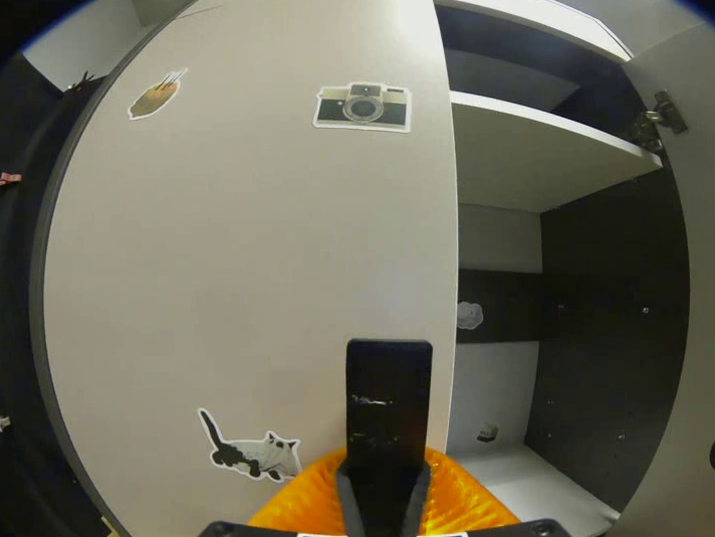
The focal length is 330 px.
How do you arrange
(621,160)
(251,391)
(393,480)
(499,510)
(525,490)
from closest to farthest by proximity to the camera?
(499,510), (393,480), (251,391), (621,160), (525,490)

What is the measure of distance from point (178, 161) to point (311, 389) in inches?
5.83

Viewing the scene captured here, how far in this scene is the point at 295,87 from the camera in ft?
0.497

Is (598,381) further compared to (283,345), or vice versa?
(598,381)

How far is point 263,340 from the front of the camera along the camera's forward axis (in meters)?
0.136

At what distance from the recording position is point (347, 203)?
14.5 cm

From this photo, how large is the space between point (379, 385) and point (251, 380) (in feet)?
0.216

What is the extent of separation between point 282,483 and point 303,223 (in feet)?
0.485

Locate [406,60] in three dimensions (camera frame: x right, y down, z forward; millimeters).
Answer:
(26, -147, 158)

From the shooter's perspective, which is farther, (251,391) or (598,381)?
(598,381)

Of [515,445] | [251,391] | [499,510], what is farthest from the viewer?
[515,445]

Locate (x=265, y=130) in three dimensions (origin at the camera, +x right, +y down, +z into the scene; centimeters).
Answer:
(-4.8, -8.2, 14.7)

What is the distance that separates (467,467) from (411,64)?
534 millimetres

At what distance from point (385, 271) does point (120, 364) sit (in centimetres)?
15.0

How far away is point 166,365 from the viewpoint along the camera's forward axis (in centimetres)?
13.2

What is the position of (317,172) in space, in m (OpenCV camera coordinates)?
(-0.019, -0.052, 0.146)

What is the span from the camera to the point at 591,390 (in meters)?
0.292

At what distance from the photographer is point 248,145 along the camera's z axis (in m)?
0.146

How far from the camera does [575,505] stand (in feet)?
0.709

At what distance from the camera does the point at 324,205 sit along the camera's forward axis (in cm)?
14.4

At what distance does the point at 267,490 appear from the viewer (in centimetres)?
12.6

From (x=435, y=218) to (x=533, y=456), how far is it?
486mm

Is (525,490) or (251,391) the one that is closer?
(251,391)
